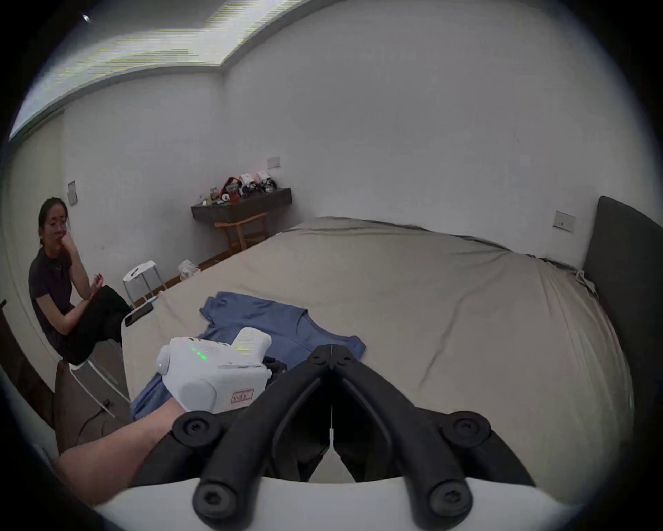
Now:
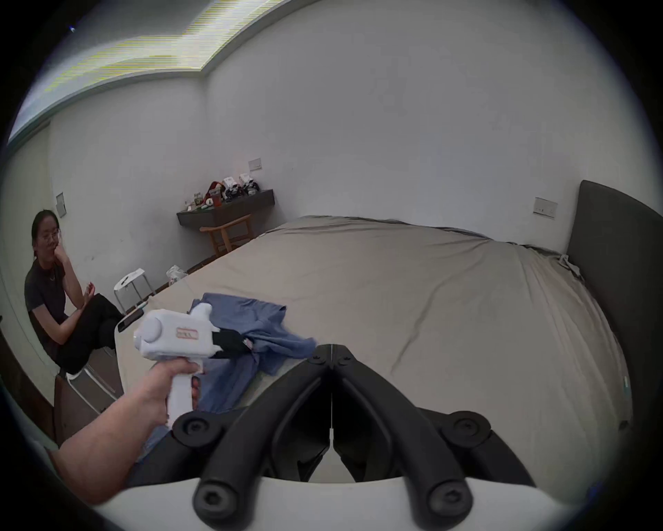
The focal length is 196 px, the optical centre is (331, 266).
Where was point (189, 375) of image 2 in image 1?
moved
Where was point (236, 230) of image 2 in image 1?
[252, 227]
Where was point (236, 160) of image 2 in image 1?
[253, 157]
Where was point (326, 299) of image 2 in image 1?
[347, 305]
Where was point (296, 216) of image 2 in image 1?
[313, 216]
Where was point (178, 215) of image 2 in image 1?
[192, 209]
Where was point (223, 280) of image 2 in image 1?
[238, 279]
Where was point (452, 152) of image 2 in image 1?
[475, 160]
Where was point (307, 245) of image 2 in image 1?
[326, 247]
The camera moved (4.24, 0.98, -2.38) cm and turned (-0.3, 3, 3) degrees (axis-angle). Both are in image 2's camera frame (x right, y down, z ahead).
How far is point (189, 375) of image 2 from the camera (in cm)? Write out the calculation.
Same point in image 1: it moved, so can't triangulate
Depth by eye ≈ 23.4 cm
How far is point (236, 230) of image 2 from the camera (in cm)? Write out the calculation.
Same point in image 1: (252, 227)
Lens distortion: too large to triangulate
Depth by eye ≈ 157.9 cm
